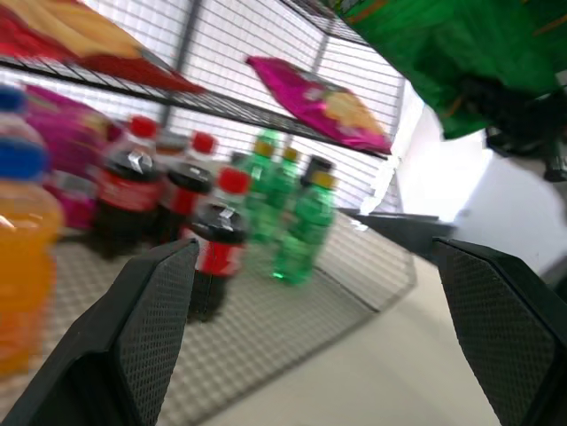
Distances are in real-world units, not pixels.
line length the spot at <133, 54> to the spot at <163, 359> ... 154 mm
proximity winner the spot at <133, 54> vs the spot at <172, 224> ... the spot at <133, 54>
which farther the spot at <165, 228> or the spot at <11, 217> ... the spot at <165, 228>
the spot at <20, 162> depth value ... 182 mm
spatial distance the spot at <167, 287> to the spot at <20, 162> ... 160 mm
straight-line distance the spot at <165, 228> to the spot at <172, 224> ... 11 mm
